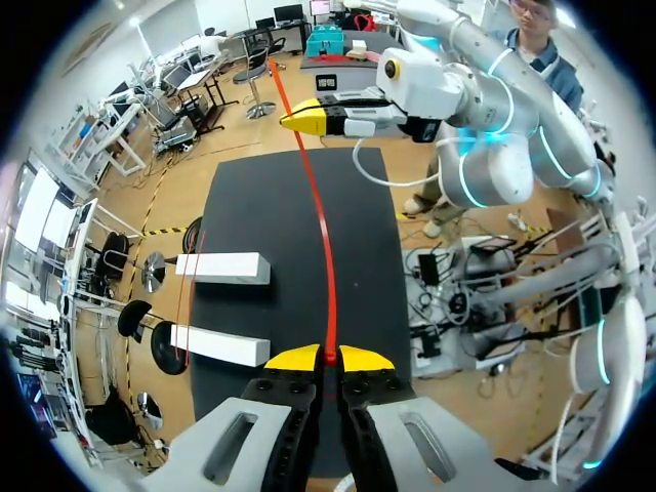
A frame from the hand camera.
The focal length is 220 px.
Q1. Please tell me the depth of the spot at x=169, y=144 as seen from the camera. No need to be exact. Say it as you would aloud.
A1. Seventy-three inches.

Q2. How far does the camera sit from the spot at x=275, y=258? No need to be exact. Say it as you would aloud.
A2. Twenty-five inches.

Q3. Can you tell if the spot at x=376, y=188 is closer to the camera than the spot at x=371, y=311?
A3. No.

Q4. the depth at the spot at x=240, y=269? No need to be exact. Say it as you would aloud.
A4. Twenty-one inches.

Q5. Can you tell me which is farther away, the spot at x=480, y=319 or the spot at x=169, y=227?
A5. The spot at x=169, y=227.

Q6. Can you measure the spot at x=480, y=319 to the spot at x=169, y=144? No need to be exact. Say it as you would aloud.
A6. One hundred thirty-nine inches.

